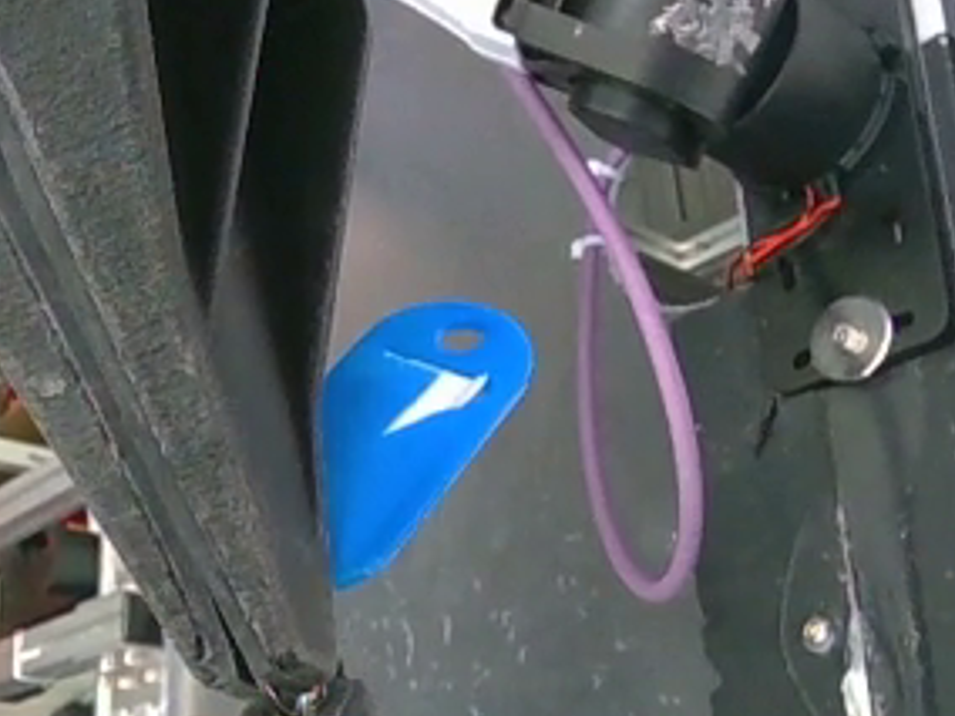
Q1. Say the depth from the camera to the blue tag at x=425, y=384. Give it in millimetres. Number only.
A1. 132

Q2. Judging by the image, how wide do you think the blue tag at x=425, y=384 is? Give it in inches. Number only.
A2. 0.7

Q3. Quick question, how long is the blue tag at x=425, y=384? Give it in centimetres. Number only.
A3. 2.6

